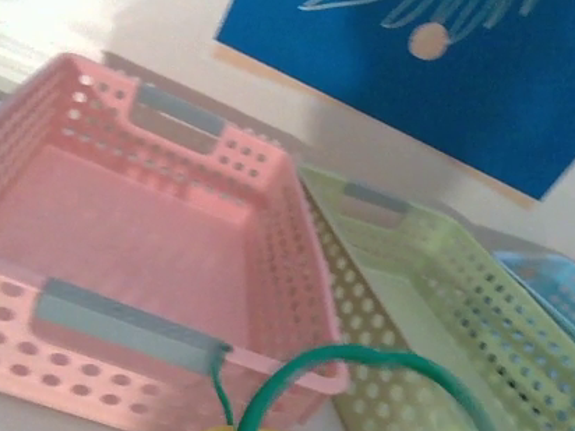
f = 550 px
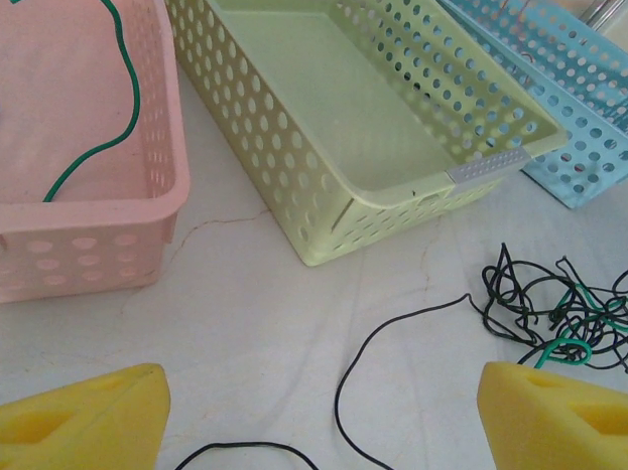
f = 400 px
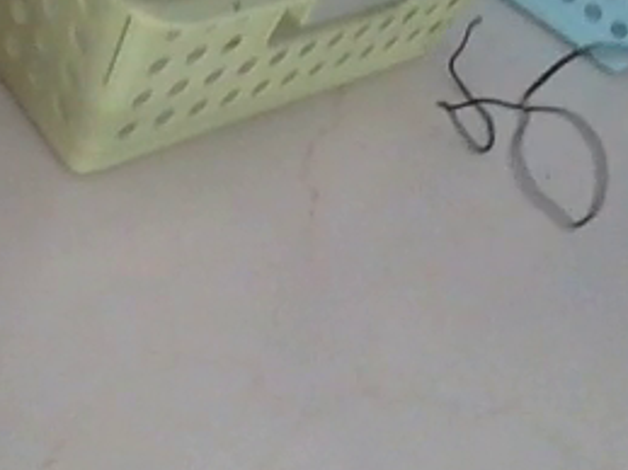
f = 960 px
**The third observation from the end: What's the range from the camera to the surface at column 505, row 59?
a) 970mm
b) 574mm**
b

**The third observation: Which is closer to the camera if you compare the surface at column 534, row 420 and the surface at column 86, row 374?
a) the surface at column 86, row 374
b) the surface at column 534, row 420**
a

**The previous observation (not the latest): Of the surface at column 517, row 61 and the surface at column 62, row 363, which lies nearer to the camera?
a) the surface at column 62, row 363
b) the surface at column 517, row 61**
a

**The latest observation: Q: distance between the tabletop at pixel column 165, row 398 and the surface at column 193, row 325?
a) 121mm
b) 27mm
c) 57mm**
b

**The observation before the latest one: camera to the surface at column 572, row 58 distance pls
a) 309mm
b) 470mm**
b

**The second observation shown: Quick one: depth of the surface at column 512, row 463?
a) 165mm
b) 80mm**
b

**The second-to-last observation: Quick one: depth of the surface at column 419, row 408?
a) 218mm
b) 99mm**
a

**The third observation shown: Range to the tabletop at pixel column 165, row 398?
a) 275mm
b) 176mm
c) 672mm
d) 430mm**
a

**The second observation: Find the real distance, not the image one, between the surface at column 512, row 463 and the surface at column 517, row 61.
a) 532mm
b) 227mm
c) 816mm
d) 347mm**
d

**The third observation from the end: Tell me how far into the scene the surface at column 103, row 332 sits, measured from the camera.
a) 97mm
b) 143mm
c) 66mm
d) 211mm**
d

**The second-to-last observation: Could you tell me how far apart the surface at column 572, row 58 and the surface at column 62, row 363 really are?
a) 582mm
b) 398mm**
a

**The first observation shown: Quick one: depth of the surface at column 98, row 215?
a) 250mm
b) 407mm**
b

